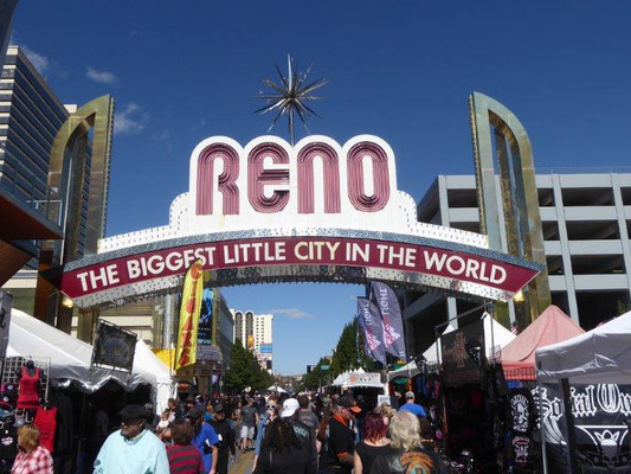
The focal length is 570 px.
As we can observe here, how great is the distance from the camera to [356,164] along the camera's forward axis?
15194mm

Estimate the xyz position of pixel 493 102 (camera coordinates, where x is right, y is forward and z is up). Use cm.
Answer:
(457, 1498, 346)

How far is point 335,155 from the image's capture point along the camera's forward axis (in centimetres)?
1523

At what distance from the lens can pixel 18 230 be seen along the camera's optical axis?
1271cm

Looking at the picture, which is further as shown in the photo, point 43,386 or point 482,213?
point 482,213

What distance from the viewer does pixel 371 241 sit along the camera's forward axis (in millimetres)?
13874

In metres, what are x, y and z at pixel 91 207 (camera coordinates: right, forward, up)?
(-5.51, 13.93, 0.71)

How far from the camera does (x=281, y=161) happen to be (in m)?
15.1

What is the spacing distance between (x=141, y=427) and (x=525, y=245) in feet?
38.0

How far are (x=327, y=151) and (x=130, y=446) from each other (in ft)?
37.1

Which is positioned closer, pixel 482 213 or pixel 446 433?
pixel 446 433

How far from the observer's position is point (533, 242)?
1412 centimetres

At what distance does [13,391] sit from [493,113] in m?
12.5

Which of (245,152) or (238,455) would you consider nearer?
(245,152)

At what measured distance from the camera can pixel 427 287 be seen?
14.2 meters

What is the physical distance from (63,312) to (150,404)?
329 centimetres

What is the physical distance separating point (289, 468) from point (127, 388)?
825 cm

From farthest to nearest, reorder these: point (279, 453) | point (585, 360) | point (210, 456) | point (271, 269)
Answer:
point (271, 269) → point (210, 456) → point (585, 360) → point (279, 453)

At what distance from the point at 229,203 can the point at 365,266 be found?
3.85m

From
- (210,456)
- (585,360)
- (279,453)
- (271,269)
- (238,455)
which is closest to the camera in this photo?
(279,453)

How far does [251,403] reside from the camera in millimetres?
23059

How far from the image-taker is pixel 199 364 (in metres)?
47.5

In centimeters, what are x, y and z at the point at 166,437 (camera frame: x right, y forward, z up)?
(-228, 869, -306)
